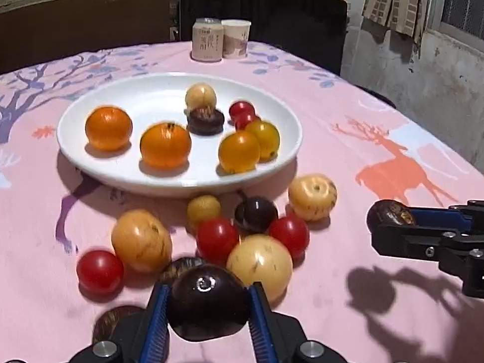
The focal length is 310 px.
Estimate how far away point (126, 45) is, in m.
1.237
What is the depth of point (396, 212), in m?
0.163
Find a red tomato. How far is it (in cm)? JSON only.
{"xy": [99, 269], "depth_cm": 17.6}
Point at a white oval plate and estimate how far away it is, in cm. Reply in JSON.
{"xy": [149, 98], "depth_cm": 38.6}
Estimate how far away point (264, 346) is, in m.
0.085
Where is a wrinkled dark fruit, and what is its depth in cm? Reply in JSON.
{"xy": [210, 302], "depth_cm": 10.6}
